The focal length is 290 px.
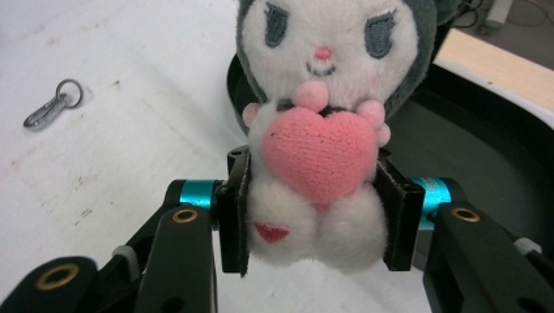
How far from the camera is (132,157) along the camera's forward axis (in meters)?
0.257

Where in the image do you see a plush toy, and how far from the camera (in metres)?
(323, 140), 0.057 metres

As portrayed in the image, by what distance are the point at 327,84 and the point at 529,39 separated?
167.0cm

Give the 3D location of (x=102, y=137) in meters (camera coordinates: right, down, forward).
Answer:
(-0.167, -0.017, 0.270)

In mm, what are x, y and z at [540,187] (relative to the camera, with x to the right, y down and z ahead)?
(205, 24, 220)

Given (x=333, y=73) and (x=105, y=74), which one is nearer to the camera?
(x=333, y=73)

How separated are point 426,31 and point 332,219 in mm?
49

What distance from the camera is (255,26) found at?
2.65 inches

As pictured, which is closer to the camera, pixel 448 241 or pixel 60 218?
pixel 448 241

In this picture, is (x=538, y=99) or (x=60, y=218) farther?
(x=538, y=99)

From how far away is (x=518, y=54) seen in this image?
1198mm

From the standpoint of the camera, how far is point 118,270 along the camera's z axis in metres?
0.063

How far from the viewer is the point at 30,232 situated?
0.227 m

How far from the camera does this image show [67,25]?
1.187ft

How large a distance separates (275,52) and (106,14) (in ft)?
1.339

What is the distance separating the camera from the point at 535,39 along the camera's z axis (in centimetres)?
123.0

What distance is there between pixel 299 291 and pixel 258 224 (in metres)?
0.147

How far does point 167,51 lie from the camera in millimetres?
326
